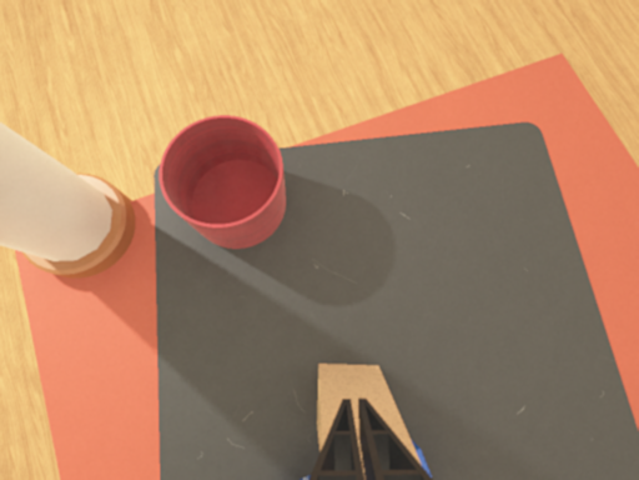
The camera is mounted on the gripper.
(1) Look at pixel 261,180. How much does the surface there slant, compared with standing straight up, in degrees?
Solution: 90
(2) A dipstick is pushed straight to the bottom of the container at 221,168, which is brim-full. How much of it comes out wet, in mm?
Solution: 66
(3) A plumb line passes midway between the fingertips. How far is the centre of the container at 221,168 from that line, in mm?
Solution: 176
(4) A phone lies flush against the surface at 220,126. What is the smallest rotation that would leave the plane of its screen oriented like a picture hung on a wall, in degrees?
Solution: 1
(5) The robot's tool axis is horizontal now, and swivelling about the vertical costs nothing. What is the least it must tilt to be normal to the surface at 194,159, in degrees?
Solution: 2
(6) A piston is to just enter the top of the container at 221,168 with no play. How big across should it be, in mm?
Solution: 86
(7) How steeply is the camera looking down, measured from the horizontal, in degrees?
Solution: 75
